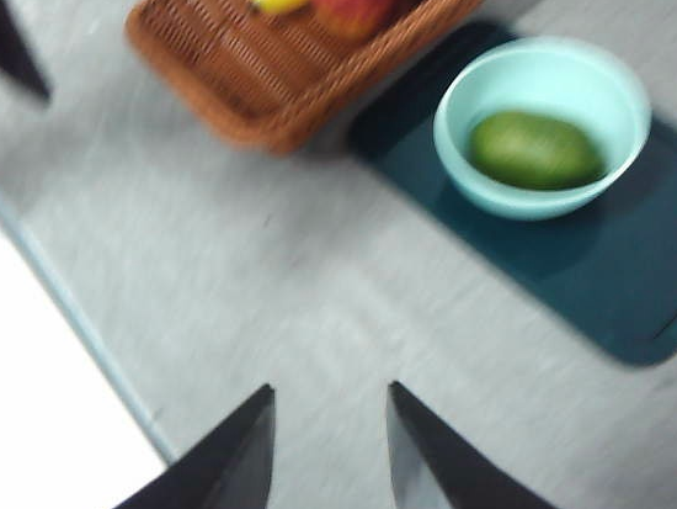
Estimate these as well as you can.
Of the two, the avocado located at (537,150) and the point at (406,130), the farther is the point at (406,130).
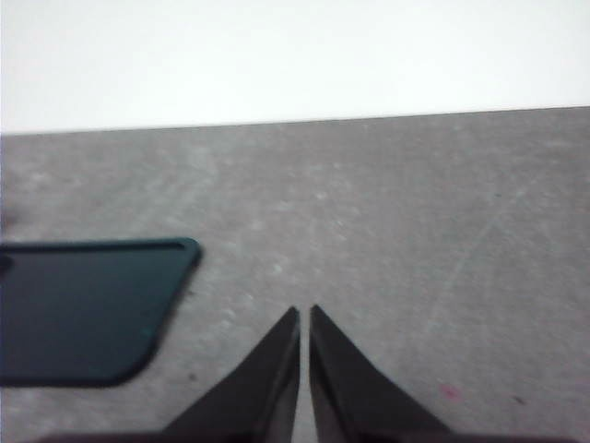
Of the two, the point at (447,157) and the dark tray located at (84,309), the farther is the point at (447,157).
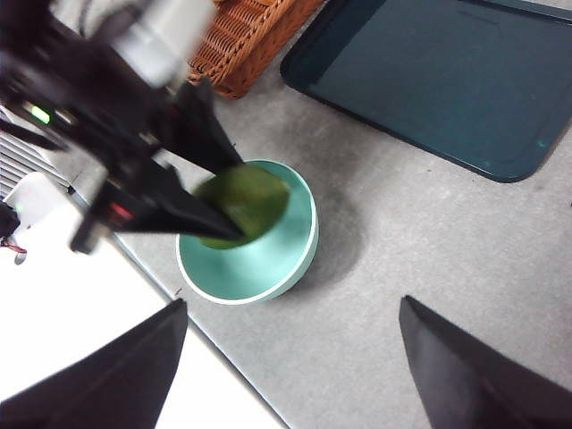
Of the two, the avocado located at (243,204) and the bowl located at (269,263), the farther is the bowl.
